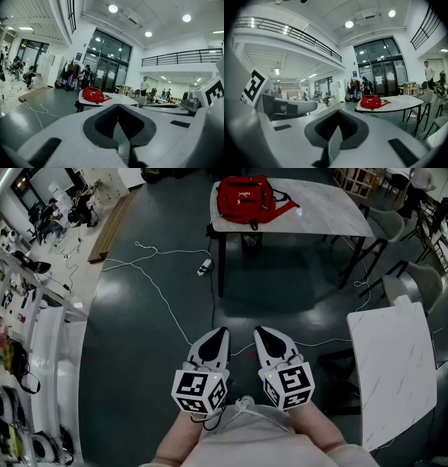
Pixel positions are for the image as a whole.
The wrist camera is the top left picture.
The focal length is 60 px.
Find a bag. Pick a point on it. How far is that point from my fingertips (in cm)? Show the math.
Where the fingertips would meet: at (120, 103), depth ≈ 11.0 cm
Bag: at (93, 94), depth ≈ 90.3 cm
Forward = object depth - fingertip depth = 90.3 - 11.0 = 79.3 cm
Right of the fingertips ≈ -37.3 cm
Down from the fingertips ≈ 25.3 cm
Distance = √(forward² + right² + down²) = √(79.3² + (-37.3)² + 25.3²) = 91.2 cm
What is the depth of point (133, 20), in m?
2.618
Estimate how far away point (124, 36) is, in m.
4.429
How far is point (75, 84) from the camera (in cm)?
298.4
